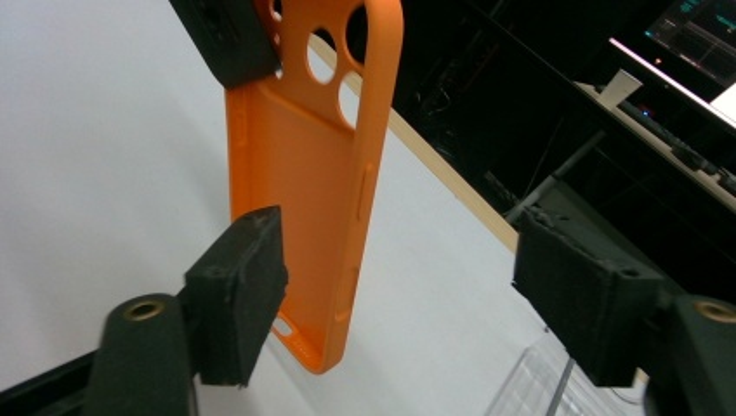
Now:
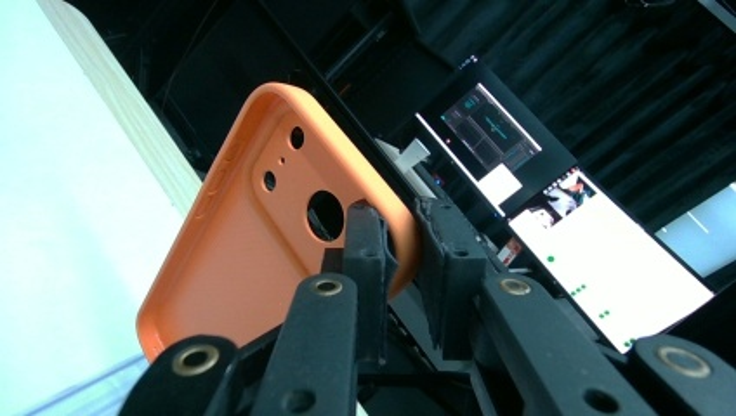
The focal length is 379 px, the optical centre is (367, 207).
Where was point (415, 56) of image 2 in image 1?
out of view
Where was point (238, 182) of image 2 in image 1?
moved
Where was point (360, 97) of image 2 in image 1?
[529, 35]
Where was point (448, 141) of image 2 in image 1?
[658, 61]
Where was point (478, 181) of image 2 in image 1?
[709, 102]
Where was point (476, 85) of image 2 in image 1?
out of view
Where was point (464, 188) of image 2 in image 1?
[682, 110]
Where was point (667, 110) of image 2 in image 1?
out of view
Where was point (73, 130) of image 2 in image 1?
hidden
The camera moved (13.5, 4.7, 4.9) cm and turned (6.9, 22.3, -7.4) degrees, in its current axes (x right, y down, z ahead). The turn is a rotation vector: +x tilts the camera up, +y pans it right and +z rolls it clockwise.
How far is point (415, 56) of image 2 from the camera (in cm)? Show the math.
Same point in image 1: out of view, so can't triangulate
Depth by eye ≈ 175.7 cm
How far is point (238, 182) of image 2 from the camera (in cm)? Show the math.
Same point in image 1: it moved, so can't triangulate
Depth by eye ≈ 13.2 cm
